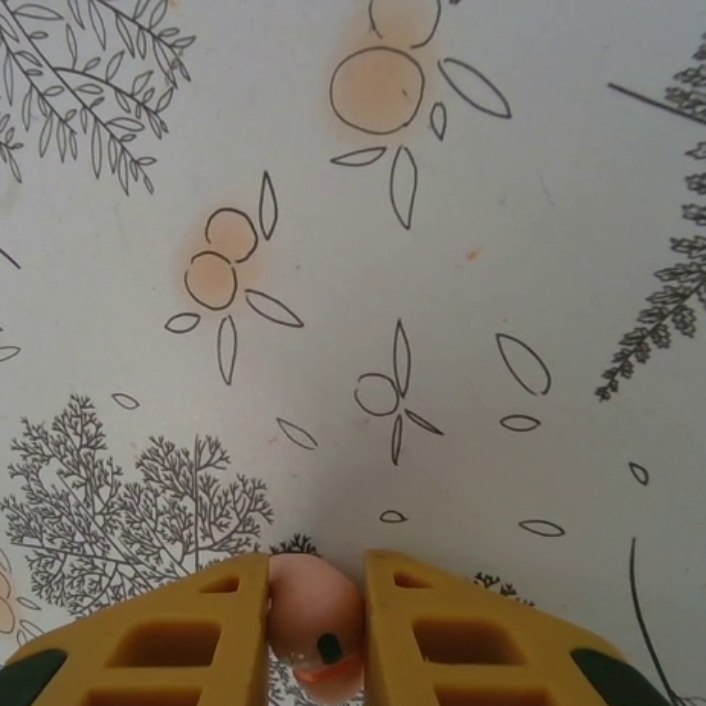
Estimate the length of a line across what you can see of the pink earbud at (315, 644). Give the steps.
Physical size ~ 2.2 cm
Edges: (315, 555), (315, 700)
Size in the image = 700 - 555 = 145 px
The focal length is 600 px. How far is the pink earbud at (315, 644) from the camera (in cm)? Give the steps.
Distance from the camera = focal length * physical size / size in the image = 600 * 2.2 / 145 = 9.1 cm
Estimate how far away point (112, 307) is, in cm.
10.4
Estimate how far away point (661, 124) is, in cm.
6.8
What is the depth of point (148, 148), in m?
0.094
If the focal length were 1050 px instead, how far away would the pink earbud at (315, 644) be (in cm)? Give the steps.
Distance from the camera = focal length * physical size / size in the image = 1050 * 2.2 / 145 = 15.9 cm
